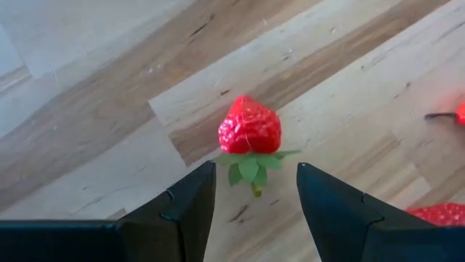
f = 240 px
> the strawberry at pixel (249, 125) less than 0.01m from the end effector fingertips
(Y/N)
N
